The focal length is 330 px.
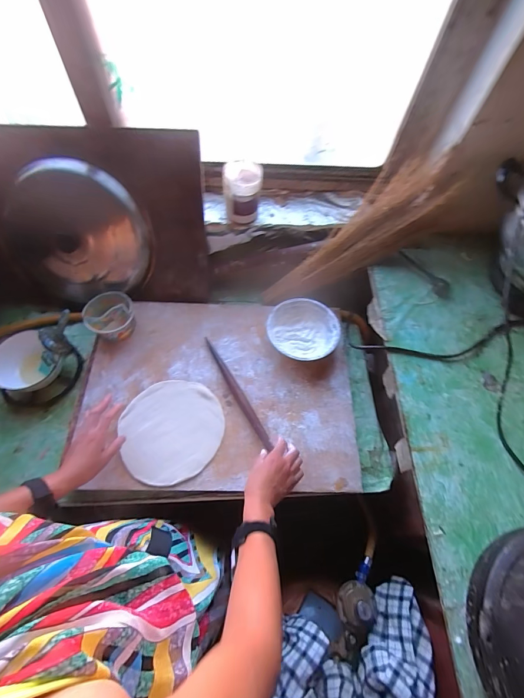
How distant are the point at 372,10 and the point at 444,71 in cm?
22.2

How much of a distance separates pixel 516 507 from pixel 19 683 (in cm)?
68.9

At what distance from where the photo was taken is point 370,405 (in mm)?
776

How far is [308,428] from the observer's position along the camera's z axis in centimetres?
70.9

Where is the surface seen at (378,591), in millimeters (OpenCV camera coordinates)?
(247, 514, 695)

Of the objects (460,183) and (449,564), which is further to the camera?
(460,183)

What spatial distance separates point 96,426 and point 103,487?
0.140m

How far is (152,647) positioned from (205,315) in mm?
656

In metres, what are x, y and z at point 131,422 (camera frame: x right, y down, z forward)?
(-0.274, 0.155, 0.688)

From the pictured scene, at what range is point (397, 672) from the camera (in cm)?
55.5

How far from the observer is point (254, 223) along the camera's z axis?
2.635 feet

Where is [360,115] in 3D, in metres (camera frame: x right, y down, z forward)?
(0.203, -0.483, 0.678)

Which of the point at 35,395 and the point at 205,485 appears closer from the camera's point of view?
the point at 205,485

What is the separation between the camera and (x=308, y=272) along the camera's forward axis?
0.828 meters

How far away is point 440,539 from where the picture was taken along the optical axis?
0.536 m

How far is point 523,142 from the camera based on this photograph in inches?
24.16

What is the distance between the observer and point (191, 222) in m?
0.785

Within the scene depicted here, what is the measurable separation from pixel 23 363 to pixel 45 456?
21.4cm

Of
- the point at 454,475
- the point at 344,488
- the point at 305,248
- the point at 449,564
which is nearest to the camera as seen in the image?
the point at 449,564

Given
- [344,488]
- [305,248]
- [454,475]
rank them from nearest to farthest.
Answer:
1. [454,475]
2. [344,488]
3. [305,248]

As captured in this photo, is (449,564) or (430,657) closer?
(449,564)

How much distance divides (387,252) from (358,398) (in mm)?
348

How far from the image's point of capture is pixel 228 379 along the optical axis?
74.1 cm
